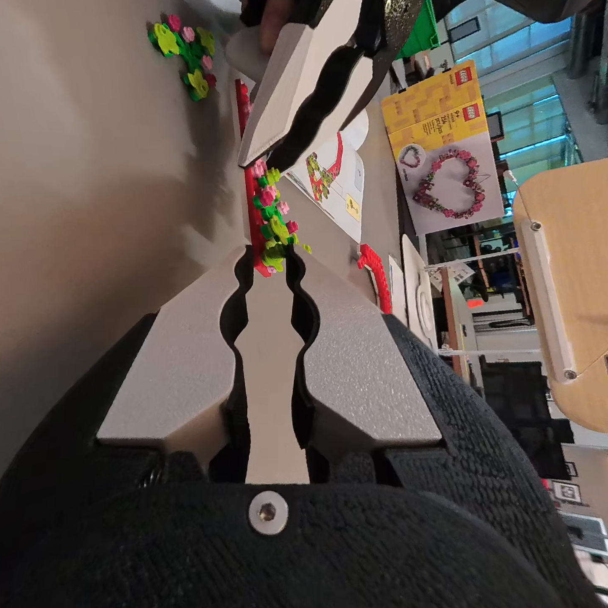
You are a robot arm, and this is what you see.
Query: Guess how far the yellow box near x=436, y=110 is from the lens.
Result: From the viewpoint of this photo, the yellow box near x=436, y=110 is 54.0 cm away.
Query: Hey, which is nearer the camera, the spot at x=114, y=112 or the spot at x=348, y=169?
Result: Of the spot at x=114, y=112 and the spot at x=348, y=169, the lower depth value goes to the spot at x=114, y=112.
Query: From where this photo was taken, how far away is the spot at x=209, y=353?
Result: The distance between the lens and the spot at x=209, y=353 is 8.2 cm.
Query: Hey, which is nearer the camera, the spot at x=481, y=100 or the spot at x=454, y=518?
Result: Comparing how far the spot at x=481, y=100 and the spot at x=454, y=518 are from the camera, the nearer is the spot at x=454, y=518.
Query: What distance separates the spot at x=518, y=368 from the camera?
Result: The scene depth at the spot at x=518, y=368 is 263.4 cm.
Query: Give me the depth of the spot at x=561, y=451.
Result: The camera is separated from the spot at x=561, y=451 by 287.0 cm.
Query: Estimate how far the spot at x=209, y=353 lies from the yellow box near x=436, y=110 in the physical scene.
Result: From the yellow box near x=436, y=110 to the spot at x=209, y=353 it is 60.5 cm.
